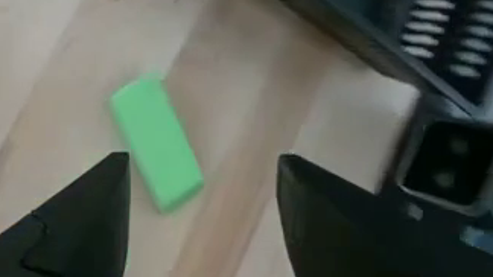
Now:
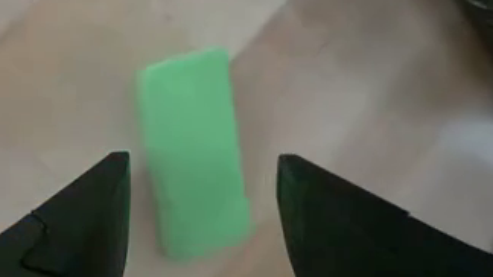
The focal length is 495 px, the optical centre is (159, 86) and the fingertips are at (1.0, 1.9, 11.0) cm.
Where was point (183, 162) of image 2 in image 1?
[152, 148]
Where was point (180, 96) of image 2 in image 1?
[138, 106]
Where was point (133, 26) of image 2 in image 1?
[100, 73]
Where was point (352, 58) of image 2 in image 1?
[240, 58]
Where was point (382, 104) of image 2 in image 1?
[270, 81]
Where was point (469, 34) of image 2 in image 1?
[311, 26]
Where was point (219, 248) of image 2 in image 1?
[191, 201]
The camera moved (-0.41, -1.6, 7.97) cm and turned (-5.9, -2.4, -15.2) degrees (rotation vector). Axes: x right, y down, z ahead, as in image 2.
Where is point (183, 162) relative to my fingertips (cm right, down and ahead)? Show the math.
Match in image 1: (152, 148)
Lens distortion: small
Without the rotation = (152, 148) rotated by (5.9, 2.4, 15.2) degrees = (163, 96)
Shift in y = 96 - 162 = -66 px
Pixels from centre = 96 - 86 = 10 px
Depth = (focal length * move down - pixels from centre * move ahead) / shift = (495 * (-1.6) - 10 * 7.97) / (-66) = (-792 - 79.7) / (-66) = -871.7 / (-66) = 13.2 cm
Right of the camera = (x - centre x) * depth / focal length = (183 - 159) * 13.2 / 495 = 0.6 cm
Down from the camera = (y - centre y) * depth / focal length = (162 - 86) * 13.2 / 495 = 2.0 cm
From the fingertips = (right, down, depth) - fingertips = (0.6, 2.0, 13.2) - (1.0, 1.9, 11.0) = (-0.4, 0.1, 2.2) cm
Between the fingers? no
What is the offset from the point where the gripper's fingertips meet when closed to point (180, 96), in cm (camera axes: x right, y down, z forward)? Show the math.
Match in image 1: (138, 106)
Lens distortion: small
Without the rotation = (138, 106) rotated by (5.9, 2.4, 15.2) degrees = (161, 52)
Shift in y = 52 - 96 = -44 px
Pixels from centre = 52 - 86 = -34 px
Depth = (focal length * move down - pixels from centre * move ahead) / shift = (495 * (-1.6) - (-34) * 7.97) / (-44) = (-792 - (-270.98)) / (-44) = -521.02 / (-44) = 11.8 cm
Right of the camera = (x - centre x) * depth / focal length = (180 - 159) * 11.8 / 495 = 0.5 cm
Down from the camera = (y - centre y) * depth / focal length = (96 - 86) * 11.8 / 495 = 0.2 cm
From the fingertips = (right, down, depth) - fingertips = (0.5, 0.2, 11.8) - (1.0, 1.9, 11.0) = (-0.5, -1.7, 0.8) cm
Between the fingers? maybe
